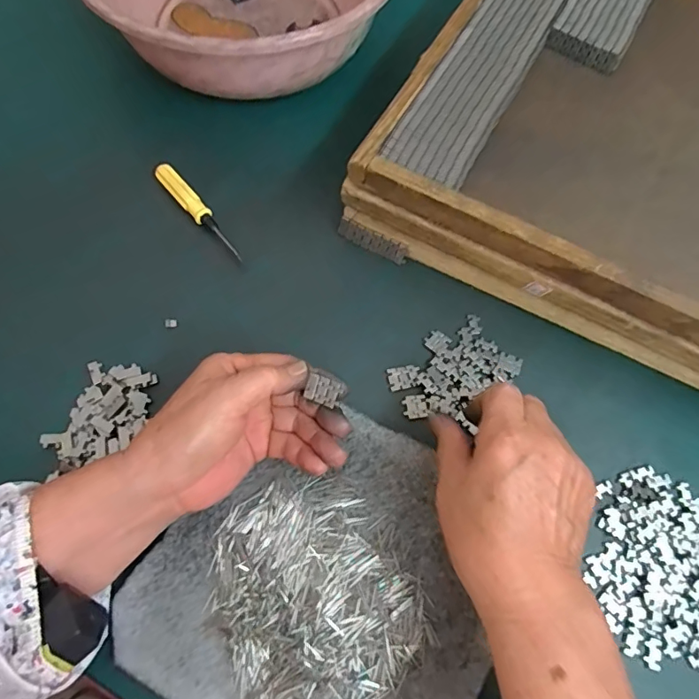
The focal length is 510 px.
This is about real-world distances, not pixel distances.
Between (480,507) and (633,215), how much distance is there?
0.888 ft

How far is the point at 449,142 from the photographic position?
383 mm

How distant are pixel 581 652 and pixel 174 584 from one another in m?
0.230

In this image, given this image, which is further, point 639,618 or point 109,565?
point 639,618

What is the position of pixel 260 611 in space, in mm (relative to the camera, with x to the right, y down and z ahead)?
(-54, 158, 306)

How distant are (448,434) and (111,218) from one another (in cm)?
32.7

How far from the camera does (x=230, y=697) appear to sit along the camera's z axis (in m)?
0.293

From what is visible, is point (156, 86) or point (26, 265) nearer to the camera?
point (26, 265)

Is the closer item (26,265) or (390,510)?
(390,510)

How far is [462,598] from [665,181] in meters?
0.350

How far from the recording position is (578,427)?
1.255ft

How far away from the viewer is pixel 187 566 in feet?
1.054

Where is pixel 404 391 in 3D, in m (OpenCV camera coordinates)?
(0.041, 0.031, 0.381)

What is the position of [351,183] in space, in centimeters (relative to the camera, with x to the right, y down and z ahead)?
(0.2, -12.7, 39.1)

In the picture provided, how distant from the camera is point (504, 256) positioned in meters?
0.369

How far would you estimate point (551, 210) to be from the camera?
393 millimetres

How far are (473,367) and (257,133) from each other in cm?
30.3

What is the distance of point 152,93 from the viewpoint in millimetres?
510

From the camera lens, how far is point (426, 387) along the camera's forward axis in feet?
1.250

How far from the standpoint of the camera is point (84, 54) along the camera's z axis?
523 millimetres

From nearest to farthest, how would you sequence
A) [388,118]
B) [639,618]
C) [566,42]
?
[639,618]
[388,118]
[566,42]

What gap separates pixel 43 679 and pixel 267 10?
2.006 ft

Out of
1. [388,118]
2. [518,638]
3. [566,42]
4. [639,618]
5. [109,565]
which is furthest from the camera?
[566,42]
